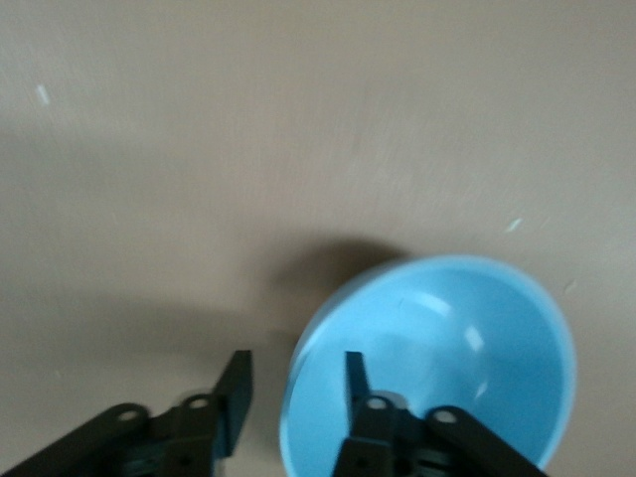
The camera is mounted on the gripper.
[request] Work out how far point [312, 15] is from the camera's viewpoint. I need it in m. Answer in JSON.
[reply] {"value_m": 0.170}
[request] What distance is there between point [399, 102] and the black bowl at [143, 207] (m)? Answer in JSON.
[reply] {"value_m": null}
[request] Locate a blue bowl with one point. Answer in JSON.
[reply] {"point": [447, 358]}
